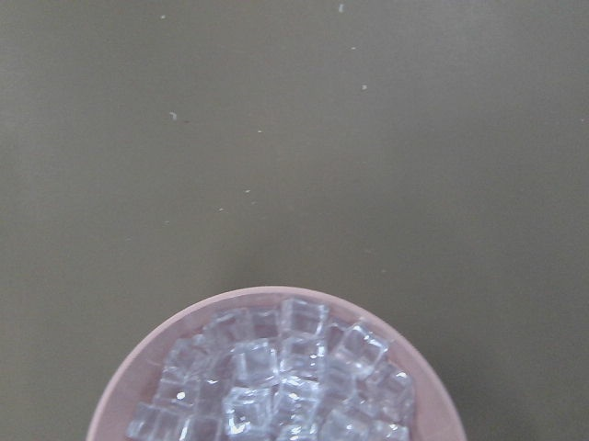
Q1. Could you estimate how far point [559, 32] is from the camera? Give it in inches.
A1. about 14 in

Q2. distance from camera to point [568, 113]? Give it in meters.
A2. about 0.35 m

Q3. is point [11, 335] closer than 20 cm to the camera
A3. no

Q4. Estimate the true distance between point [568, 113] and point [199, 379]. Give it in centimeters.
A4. about 35 cm

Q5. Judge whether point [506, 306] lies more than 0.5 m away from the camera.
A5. no

